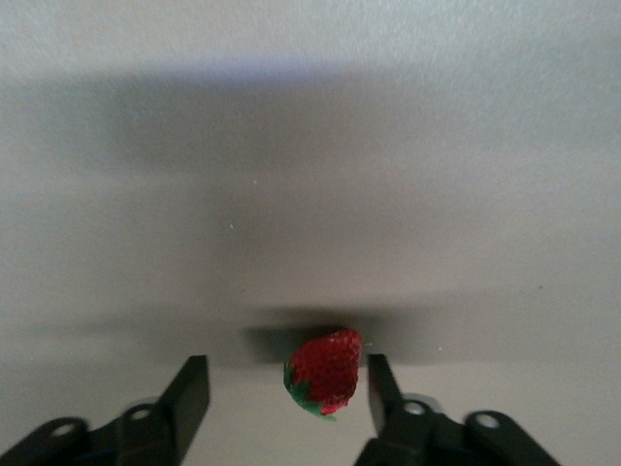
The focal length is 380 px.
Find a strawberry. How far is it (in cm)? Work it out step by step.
Location: (322, 369)
Endpoints: (300, 405), (355, 332)
Span in pixels = √((355 - 300)² + (405 - 332)²) = 91 px
Real span ≈ 3.6 cm
Distance from the camera = focal length × real span / span in pixels = 380 × 3.6 / 91 = 15.0 cm
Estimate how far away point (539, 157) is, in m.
0.13
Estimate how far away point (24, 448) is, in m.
0.10
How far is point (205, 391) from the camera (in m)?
0.15
